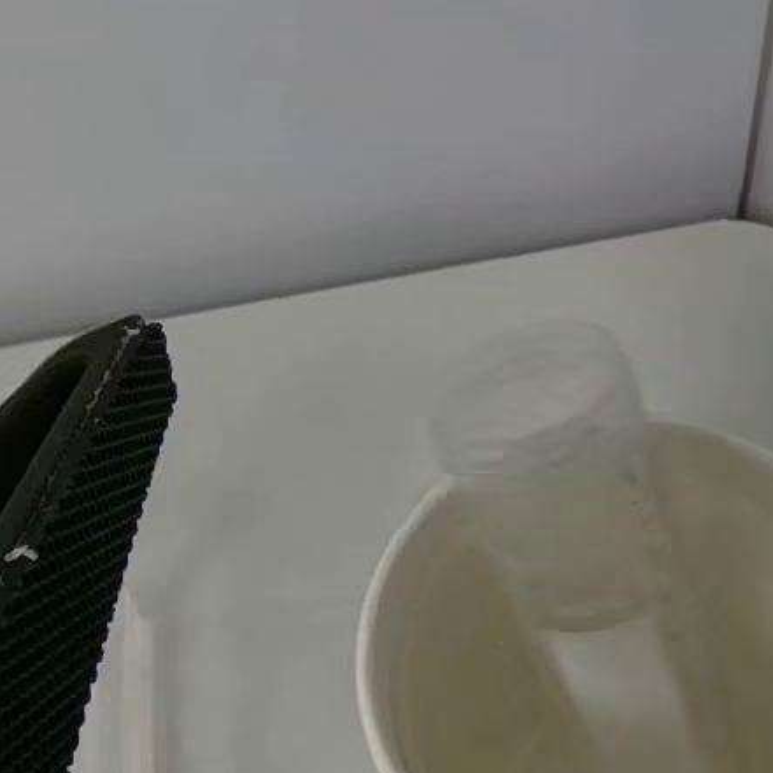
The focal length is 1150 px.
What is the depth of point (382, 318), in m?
0.327
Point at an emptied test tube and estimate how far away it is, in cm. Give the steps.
Pixel: (577, 509)
Endpoints: (517, 611), (679, 566)
Size in the image = √((679 − 517)² + (611 − 566)²) = 168 px
Real size ≈ 2.7 cm
Distance = focal length × real size / size in the image = 1150 × 2.7 / 168 = 18.5 cm
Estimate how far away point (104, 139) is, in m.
0.297
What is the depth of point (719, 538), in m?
0.180
